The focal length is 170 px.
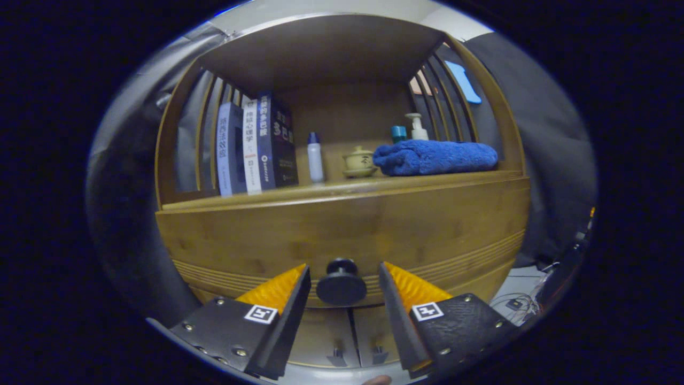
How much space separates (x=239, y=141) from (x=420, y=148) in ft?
1.259

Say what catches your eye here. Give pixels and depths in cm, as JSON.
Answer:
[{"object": "plush folded blue towel", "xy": [435, 156], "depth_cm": 18.7}, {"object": "drawer", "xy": [342, 230], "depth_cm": 14.4}, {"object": "countertop", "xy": [342, 188], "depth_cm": 14.9}]

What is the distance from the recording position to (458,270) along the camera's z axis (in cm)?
15.3

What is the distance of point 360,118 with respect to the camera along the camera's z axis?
484 mm

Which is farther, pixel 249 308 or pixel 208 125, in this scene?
pixel 208 125

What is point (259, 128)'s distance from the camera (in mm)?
318

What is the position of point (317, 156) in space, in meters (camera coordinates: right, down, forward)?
(-0.064, -0.115, 0.393)

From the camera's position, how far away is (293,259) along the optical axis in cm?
14.7

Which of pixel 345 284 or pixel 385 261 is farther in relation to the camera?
pixel 385 261

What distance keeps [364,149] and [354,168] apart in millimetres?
133

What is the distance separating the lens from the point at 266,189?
34.0 cm

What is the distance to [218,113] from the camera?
10.91 inches

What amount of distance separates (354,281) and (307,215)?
0.071m

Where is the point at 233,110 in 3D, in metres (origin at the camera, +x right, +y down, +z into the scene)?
(-0.266, -0.242, 0.297)

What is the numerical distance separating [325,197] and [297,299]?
0.304ft

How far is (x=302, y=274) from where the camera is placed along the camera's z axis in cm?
12.2

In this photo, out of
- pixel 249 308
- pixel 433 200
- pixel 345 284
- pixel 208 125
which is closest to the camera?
pixel 249 308

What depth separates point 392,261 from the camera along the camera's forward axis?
0.149m
